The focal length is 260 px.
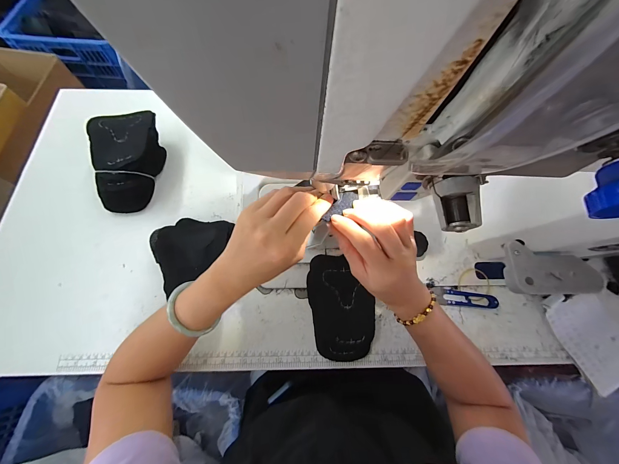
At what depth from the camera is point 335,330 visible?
0.393 meters

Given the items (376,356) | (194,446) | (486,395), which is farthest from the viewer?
(194,446)

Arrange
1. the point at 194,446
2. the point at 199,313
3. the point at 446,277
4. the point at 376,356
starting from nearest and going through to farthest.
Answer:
the point at 199,313 < the point at 376,356 < the point at 446,277 < the point at 194,446

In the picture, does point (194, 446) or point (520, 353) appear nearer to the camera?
point (520, 353)

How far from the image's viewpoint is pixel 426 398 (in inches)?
17.93

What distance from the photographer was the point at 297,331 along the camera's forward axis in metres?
0.399

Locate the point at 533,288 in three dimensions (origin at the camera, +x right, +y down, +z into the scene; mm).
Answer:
(280, 71, 330)

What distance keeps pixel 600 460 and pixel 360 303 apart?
805 mm

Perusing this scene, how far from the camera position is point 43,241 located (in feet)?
1.409

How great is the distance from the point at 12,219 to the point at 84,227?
0.113m

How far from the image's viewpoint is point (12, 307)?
1.296ft

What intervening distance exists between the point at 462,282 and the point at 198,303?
1.304ft

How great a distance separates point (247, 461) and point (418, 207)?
41.6cm

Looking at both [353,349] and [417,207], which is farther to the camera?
[417,207]

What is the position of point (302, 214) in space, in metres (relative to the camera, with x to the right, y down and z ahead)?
(-0.006, -0.015, 0.230)

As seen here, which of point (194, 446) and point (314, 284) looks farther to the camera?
point (194, 446)

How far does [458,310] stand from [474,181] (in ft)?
1.166

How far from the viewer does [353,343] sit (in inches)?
15.10

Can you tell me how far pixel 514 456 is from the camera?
0.259 meters

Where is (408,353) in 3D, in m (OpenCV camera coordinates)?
(0.147, 0.181, 0.393)

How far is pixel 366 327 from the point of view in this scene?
1.287 ft

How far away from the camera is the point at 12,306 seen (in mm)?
396

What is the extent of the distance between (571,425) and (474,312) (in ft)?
2.084
